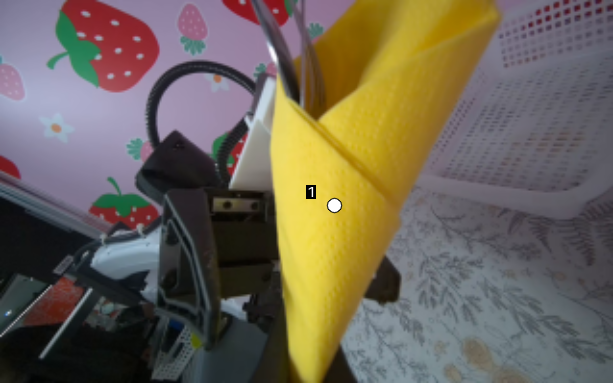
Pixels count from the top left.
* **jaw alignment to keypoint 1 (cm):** right 0.9 and up 5.8
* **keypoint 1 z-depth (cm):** 5.6
